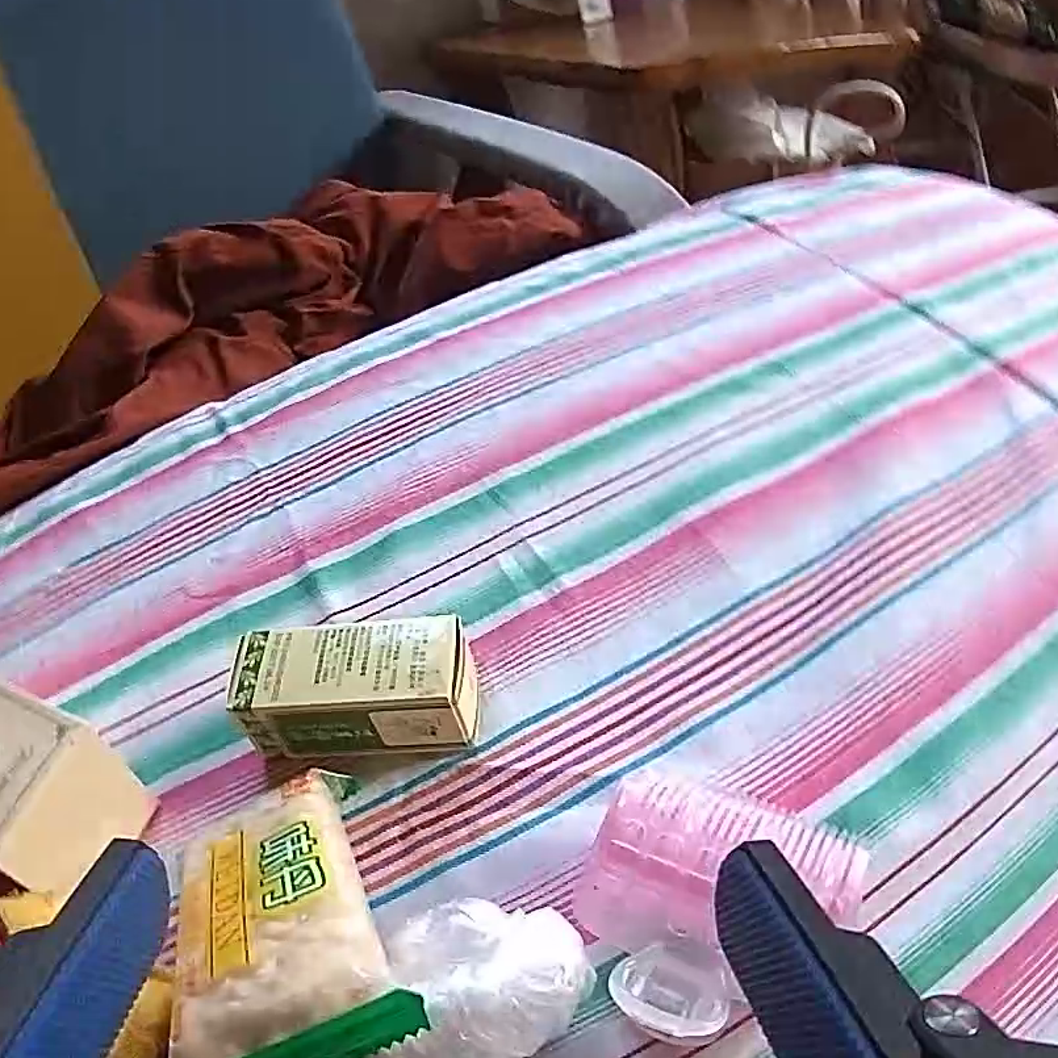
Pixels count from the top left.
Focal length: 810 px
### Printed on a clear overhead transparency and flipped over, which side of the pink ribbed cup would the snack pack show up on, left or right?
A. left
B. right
B. right

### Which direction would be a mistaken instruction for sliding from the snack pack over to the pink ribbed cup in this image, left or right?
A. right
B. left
B. left

